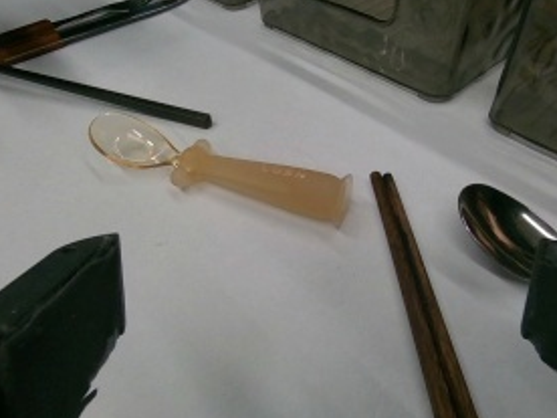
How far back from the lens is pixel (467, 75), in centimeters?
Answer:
Around 22.5 centimeters.
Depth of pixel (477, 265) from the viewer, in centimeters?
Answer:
15.8 centimeters from the camera.
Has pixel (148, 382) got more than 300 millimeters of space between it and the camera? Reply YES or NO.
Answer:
NO
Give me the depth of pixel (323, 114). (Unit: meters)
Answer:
It's 0.228 meters away.
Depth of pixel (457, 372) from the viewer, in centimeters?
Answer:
Looks like 13.0 centimeters.
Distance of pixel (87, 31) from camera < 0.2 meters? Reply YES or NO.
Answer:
NO
